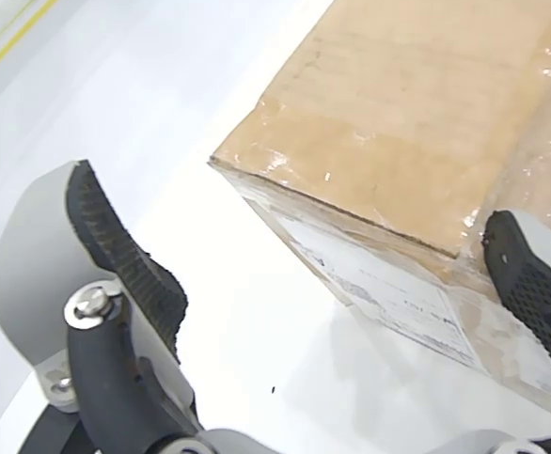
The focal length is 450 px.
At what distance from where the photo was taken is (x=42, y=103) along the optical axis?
1973mm

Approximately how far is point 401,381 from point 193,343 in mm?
142

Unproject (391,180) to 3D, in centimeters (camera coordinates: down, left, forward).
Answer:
(-1.3, -3.2, 12.3)

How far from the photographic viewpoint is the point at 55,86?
200.8 centimetres

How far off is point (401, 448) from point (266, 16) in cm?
167.7

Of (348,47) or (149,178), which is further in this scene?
(149,178)

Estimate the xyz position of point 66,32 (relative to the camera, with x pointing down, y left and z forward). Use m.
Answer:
(-0.938, 1.012, 2.236)

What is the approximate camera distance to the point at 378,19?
158mm

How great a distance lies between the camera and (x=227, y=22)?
1.73 m

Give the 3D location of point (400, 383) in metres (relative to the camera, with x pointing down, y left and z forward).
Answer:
(0.087, -0.069, 0.251)

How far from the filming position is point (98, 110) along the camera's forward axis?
5.824 ft

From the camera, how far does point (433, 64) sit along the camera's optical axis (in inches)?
5.43

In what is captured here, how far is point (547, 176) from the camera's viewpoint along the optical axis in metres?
0.11

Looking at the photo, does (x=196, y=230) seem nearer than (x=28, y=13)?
Yes

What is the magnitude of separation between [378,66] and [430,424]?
0.19 meters

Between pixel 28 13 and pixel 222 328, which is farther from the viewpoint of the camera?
pixel 28 13

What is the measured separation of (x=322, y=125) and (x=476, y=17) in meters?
0.07

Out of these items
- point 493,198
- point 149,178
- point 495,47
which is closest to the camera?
point 493,198

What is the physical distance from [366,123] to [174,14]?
80.27 inches

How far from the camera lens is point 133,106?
5.554 ft

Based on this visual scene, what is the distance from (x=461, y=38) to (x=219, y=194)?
264mm

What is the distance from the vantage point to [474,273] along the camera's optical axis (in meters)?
0.11

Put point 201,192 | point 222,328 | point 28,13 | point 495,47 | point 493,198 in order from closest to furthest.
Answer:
1. point 493,198
2. point 495,47
3. point 222,328
4. point 201,192
5. point 28,13
